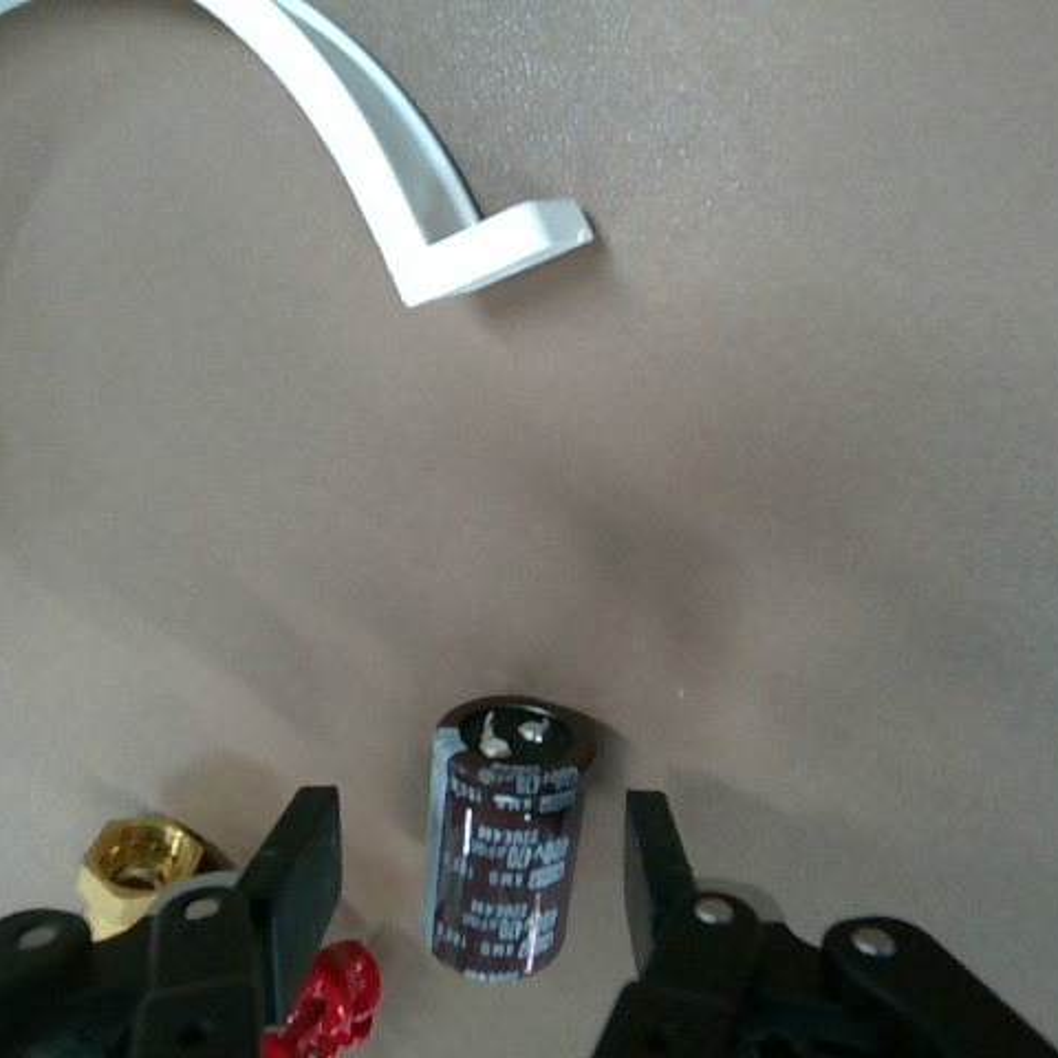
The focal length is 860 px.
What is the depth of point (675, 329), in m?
0.15
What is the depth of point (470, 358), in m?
0.16
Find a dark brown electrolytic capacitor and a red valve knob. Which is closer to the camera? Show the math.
Dark brown electrolytic capacitor: at (508, 834), depth ≈ 15.1 cm
Red valve knob: at (322, 1003), depth ≈ 17.7 cm
Comparison: 15.1 < 17.7
Answer: dark brown electrolytic capacitor
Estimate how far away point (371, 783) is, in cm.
19.0
